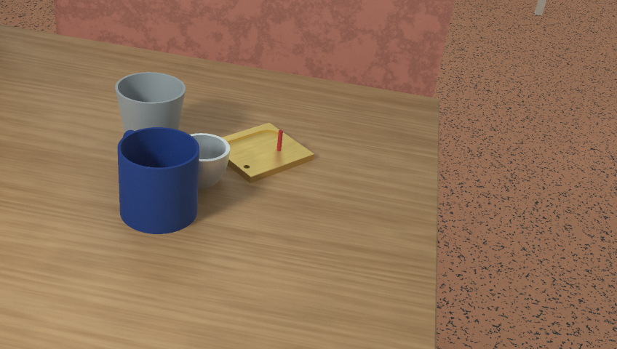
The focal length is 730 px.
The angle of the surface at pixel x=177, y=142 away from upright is 0 degrees.
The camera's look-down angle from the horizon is 33 degrees.
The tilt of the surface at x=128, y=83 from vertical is 9 degrees.
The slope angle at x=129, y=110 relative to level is 82 degrees.
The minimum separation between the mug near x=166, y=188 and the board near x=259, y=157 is 3.1 inches.
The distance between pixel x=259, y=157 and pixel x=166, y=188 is 7.4 inches.
